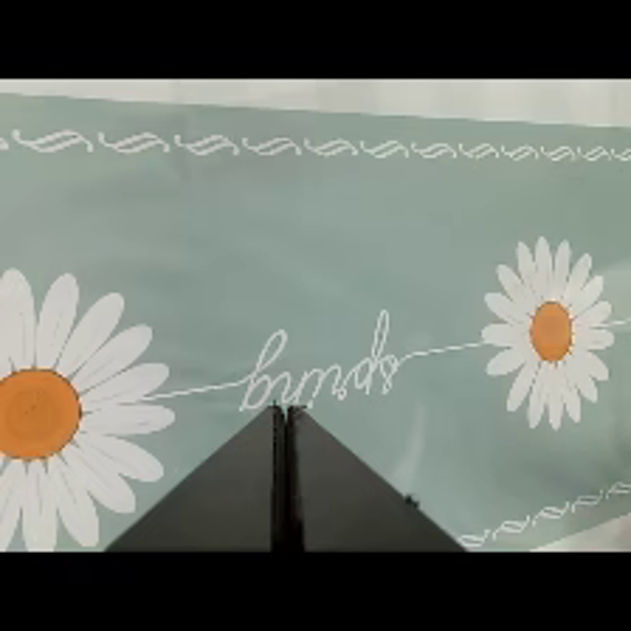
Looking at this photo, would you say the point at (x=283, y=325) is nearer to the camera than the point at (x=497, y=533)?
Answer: yes
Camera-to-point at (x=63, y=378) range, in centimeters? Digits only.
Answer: 28.7
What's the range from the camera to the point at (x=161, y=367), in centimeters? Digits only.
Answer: 30.9
